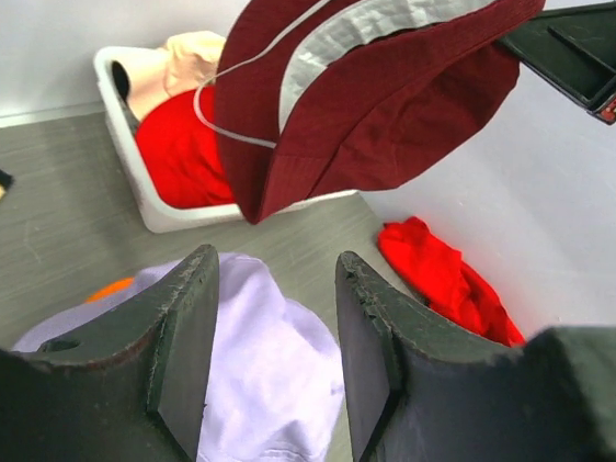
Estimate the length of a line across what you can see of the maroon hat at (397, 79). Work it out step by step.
Real size ~ 20.8 cm
Opposite edges: (218, 79), (516, 79)
Size in pixels = 516 - 218 = 298 px
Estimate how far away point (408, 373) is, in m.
0.062
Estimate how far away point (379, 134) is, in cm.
34.8
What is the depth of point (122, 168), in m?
0.639
